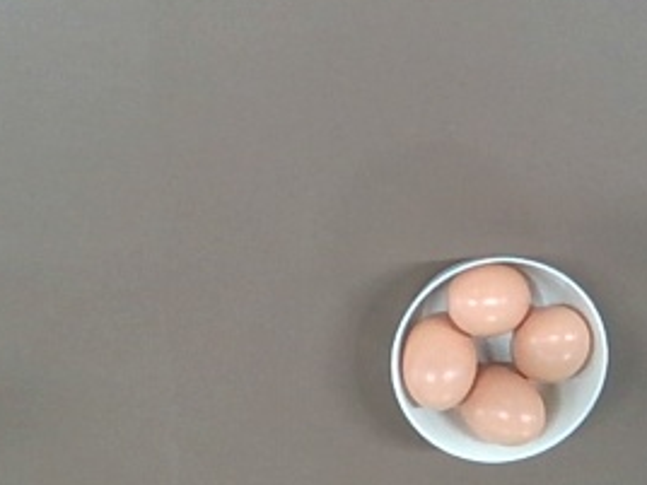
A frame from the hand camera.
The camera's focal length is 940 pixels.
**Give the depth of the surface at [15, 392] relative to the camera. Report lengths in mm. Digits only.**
555

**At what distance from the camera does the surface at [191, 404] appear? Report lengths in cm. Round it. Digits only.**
56

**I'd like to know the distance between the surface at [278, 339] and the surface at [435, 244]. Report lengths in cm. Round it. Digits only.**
11

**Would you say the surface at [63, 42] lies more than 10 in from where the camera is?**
yep

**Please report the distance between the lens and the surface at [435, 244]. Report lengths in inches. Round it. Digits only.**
21

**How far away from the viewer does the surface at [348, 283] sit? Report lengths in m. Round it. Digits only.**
0.54

